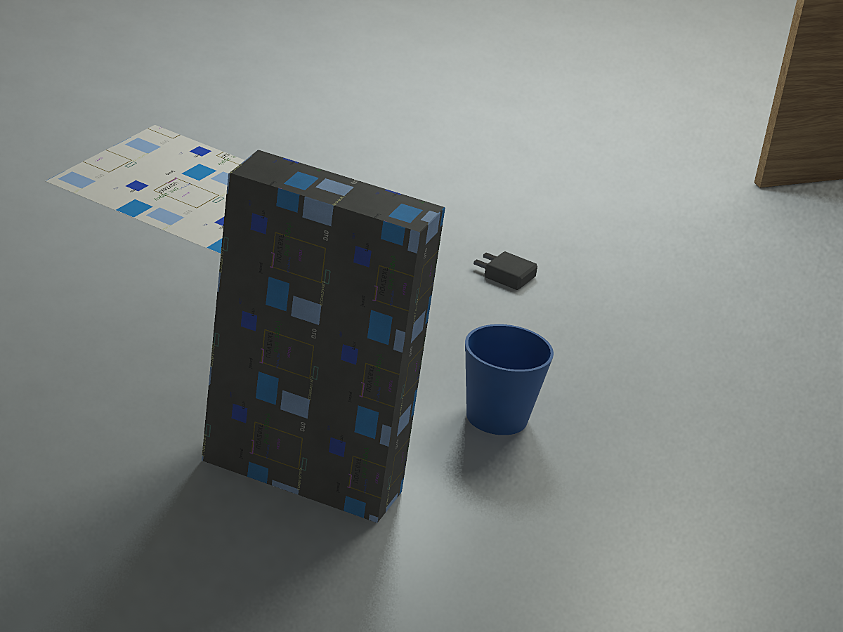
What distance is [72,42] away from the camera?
275.2cm

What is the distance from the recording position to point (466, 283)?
2331 mm

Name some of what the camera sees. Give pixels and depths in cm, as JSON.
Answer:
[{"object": "cup", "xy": [504, 376], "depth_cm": 202.6}]

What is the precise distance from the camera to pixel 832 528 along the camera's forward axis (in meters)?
2.01

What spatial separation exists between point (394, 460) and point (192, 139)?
773 mm

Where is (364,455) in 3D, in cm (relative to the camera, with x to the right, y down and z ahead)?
(-5.2, 12.6, 189.2)

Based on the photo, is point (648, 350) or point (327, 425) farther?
point (648, 350)

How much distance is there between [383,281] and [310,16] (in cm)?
120.1

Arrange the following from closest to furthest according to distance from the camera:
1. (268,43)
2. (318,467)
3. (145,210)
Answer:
(318,467) < (145,210) < (268,43)

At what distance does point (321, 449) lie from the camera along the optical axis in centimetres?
190.8

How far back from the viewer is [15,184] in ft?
7.85

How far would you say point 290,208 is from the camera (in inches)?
71.18

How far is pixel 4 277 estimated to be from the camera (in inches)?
87.05

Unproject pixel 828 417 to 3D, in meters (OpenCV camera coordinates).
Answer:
(0.424, 0.106, 2.184)

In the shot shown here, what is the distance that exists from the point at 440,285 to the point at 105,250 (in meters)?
0.37

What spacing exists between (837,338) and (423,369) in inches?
19.38

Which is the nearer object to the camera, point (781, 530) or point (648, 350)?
point (781, 530)

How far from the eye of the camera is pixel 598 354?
7.330 feet
